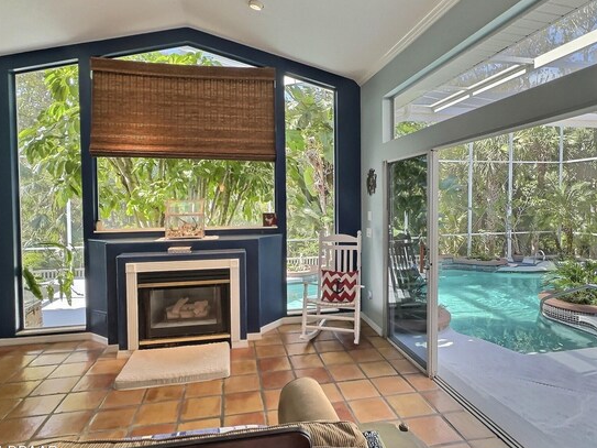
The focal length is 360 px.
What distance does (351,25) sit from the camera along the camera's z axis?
2.99 m

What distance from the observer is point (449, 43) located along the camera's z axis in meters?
2.43

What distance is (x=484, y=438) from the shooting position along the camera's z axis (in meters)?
2.18

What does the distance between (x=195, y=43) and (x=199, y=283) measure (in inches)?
106

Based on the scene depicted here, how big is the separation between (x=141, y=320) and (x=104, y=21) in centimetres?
292

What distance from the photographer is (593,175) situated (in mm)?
5789

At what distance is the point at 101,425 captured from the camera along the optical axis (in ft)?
7.93

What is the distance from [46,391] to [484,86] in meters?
3.91

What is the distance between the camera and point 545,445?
2075 mm

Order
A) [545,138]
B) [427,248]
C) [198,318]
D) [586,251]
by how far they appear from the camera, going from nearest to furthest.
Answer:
[427,248] < [198,318] < [586,251] < [545,138]

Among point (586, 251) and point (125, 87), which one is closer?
point (125, 87)

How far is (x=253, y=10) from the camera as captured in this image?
10.5 feet

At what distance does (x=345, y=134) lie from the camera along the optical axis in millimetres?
4303

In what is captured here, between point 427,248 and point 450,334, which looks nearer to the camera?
point 427,248

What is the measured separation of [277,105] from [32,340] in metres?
3.66

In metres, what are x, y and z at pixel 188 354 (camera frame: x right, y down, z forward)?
(-1.01, 1.20, 3.36)

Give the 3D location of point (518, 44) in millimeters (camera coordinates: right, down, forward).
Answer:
(1302, -1061, 2038)

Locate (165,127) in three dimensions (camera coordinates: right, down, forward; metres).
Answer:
(-1.42, -1.04, 3.84)

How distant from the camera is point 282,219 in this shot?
14.0ft

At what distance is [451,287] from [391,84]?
4.69m

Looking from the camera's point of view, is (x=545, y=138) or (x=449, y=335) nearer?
(x=449, y=335)

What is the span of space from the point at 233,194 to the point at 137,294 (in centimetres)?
149

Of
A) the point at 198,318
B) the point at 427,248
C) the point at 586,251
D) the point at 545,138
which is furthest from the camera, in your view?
the point at 545,138
